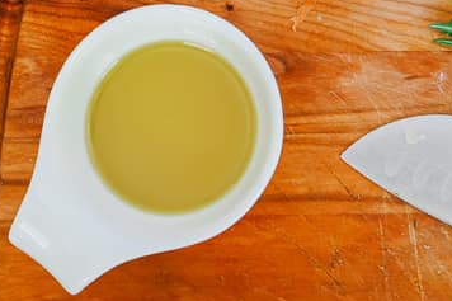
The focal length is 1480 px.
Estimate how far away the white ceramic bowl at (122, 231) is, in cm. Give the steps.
Endpoints: (151, 4), (149, 256)
True size ≈ 9.0 cm
Size in pixels = √((151 − 149)² + (256 − 4)²) = 252 px
Distance = focal length × true size ÷ size in pixels = 1480 × 9.0 ÷ 252 = 52.9 cm
